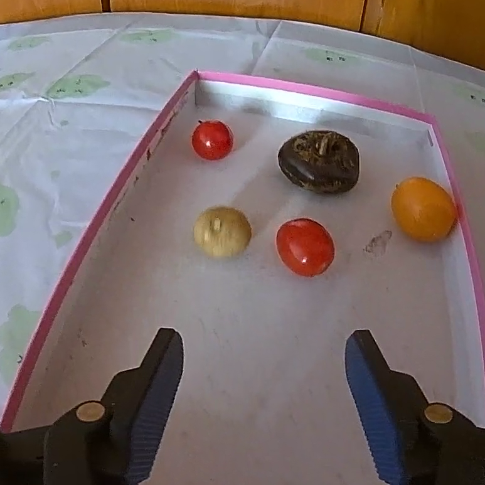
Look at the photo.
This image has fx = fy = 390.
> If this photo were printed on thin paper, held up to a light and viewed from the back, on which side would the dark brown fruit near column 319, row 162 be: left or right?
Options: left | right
left
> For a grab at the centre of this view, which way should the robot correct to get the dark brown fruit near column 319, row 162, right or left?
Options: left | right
right
